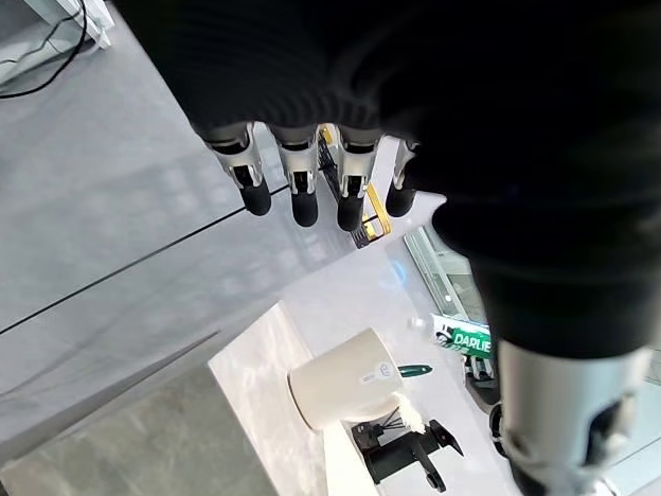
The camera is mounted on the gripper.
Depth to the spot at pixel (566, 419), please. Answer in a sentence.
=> Along the camera's viewing axis, the spot at pixel (566, 419) is 97 millimetres out.
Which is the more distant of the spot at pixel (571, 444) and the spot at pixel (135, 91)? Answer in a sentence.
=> In this photo, of the spot at pixel (571, 444) and the spot at pixel (135, 91), the more distant one is the spot at pixel (135, 91).
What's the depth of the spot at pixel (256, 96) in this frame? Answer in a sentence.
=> The range from the camera to the spot at pixel (256, 96) is 97 millimetres.
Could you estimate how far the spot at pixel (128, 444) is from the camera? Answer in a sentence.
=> The estimated depth of the spot at pixel (128, 444) from the camera is 209 millimetres.
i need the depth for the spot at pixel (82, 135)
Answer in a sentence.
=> Looking through the camera, the spot at pixel (82, 135) is about 628 millimetres away.
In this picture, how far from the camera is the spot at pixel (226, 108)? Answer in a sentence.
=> In camera coordinates, the spot at pixel (226, 108) has a depth of 103 millimetres.
